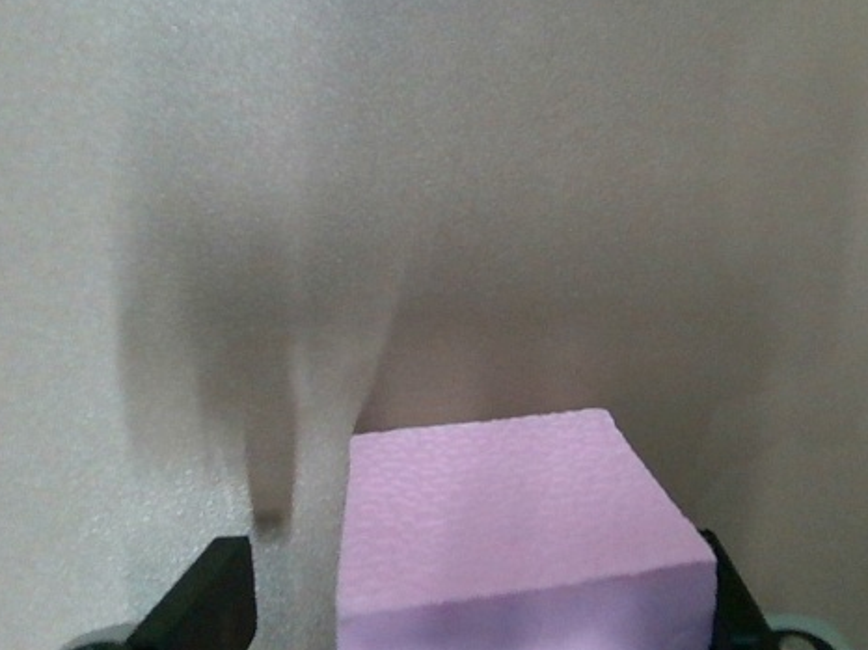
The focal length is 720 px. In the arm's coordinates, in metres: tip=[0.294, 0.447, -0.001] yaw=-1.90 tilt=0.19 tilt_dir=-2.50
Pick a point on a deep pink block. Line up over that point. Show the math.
Deep pink block: pixel (529, 582)
Where the gripper would land: (467, 538)
Error right in the image ≈ 0.004 m
Error up in the image ≈ 0.028 m (measured parallel to the ground, though from here the point appears below the landing spot)
Image right, in the arm's axes = (cos(yaw), sin(yaw)) = (cos(-1.90), sin(-1.90)) = (-0.323, -0.946)
Image up, in the arm's axes = (-sin(yaw), cos(yaw)) = (0.946, -0.323)
Move = error right × image right + error up × image up = 0.004 × (-0.323, -0.946) + 0.028 × (0.946, -0.323) = (0.025, -0.013) m
New position = tip + move = (0.294, 0.447) + (0.025, -0.013) = (0.319, 0.434) m
Distance to move = √(0.025² + (-0.013)²) = 0.028 m
Lined up before moving (within 0.02 m)? 0.028 ≥ 0.02, so no
